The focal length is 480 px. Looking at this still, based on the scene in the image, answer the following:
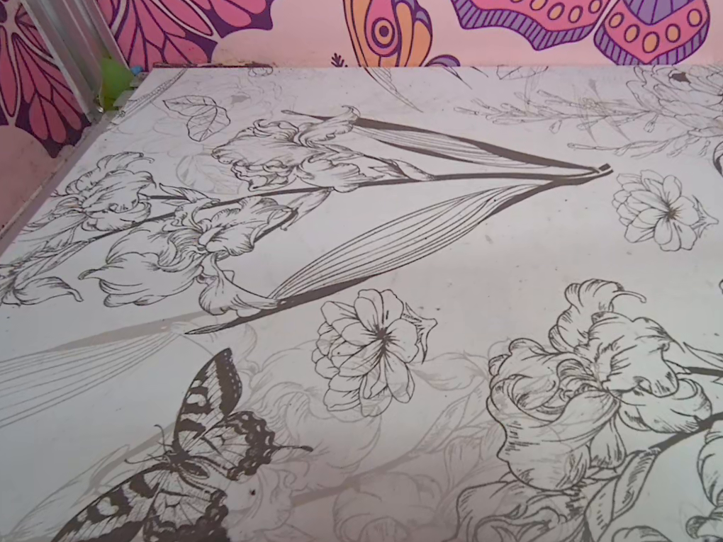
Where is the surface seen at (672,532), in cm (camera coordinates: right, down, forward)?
(10.6, 8.5, 14.3)

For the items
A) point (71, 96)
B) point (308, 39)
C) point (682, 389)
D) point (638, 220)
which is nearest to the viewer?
point (682, 389)

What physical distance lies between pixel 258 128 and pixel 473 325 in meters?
0.213

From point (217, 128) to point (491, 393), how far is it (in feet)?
0.857

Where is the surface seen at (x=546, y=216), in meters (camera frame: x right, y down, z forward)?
(0.104, -0.029, 0.255)

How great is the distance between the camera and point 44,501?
19.7 centimetres

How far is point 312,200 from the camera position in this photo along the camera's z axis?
0.960 ft

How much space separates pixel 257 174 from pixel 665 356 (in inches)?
9.81

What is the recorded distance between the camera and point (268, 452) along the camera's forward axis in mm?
193

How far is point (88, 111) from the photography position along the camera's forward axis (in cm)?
46.0

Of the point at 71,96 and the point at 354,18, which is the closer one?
the point at 354,18

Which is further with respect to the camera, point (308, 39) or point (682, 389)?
point (308, 39)

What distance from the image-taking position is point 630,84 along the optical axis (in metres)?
0.333

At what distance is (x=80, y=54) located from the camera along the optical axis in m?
0.441

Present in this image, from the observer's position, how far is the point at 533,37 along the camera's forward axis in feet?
1.279

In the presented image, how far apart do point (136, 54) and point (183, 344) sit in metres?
0.323

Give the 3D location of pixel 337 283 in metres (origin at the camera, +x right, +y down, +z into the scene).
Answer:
(-0.010, 0.006, 0.246)

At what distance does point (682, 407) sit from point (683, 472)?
0.087 ft

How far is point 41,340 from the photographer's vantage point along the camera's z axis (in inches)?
9.90

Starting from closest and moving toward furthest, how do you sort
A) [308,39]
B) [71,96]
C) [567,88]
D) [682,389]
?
[682,389]
[567,88]
[308,39]
[71,96]

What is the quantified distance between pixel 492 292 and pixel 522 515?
99 mm

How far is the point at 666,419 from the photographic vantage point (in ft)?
0.550

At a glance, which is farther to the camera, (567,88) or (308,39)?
(308,39)
